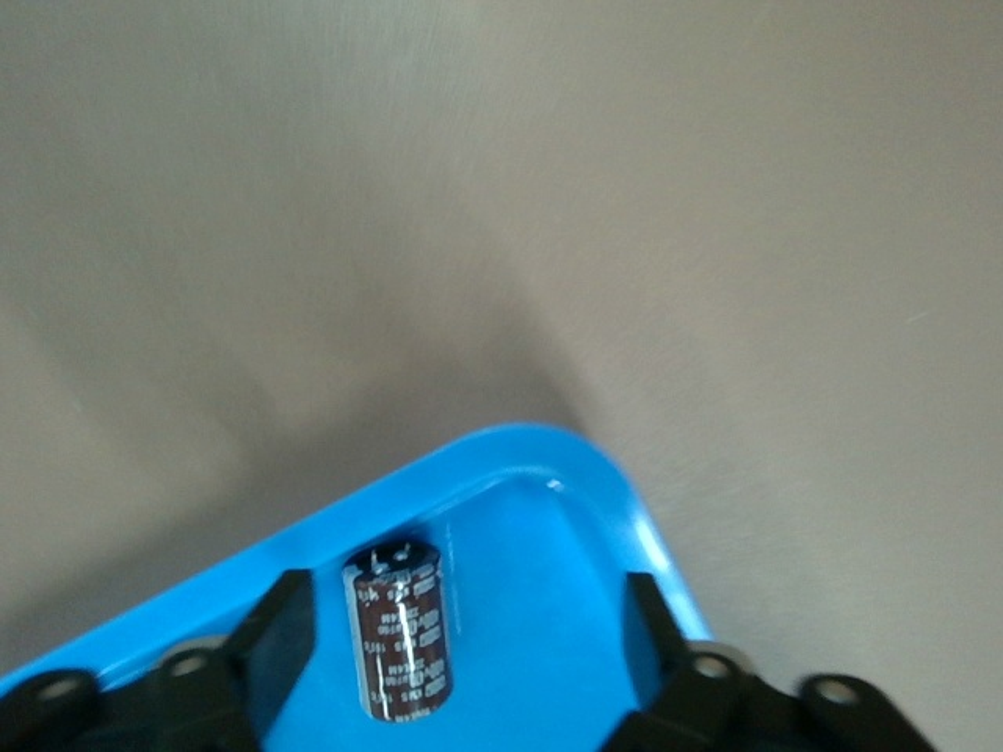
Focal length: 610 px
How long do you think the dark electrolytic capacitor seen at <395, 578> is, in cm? Roughly 5.1 cm.
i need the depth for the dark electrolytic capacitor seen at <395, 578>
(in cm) Roughly 17.4 cm.
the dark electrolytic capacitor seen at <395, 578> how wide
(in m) Roughly 0.027 m.
